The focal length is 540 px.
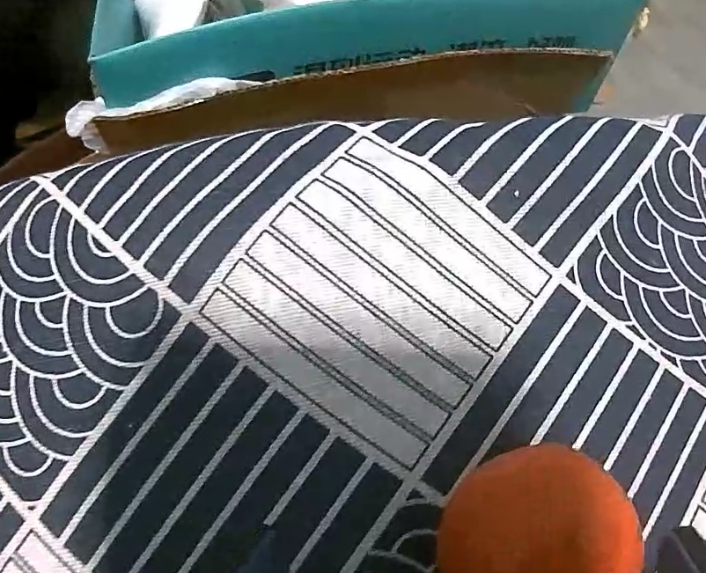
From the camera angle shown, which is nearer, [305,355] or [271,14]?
[305,355]

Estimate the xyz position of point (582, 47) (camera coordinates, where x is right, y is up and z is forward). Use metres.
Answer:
(0.144, 0.171, 0.321)

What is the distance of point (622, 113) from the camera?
762 millimetres

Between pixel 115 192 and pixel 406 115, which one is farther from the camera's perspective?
pixel 406 115

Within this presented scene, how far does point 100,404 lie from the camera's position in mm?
134

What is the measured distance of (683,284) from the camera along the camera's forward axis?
15.2 cm

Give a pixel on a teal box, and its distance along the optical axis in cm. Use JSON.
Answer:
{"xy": [369, 37], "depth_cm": 28.3}

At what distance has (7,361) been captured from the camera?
5.34 inches

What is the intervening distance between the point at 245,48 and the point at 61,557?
0.248m

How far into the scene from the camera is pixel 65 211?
153 millimetres

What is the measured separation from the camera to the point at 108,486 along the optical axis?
4.89 inches

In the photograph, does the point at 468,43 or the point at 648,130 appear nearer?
the point at 648,130

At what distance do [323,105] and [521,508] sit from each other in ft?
0.901

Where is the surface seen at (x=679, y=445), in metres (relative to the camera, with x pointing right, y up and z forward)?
(0.095, -0.045, 0.132)

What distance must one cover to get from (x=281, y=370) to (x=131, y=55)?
0.208 meters

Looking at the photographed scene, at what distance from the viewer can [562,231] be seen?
153mm

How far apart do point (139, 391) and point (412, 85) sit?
254 millimetres

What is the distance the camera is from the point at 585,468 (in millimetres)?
96
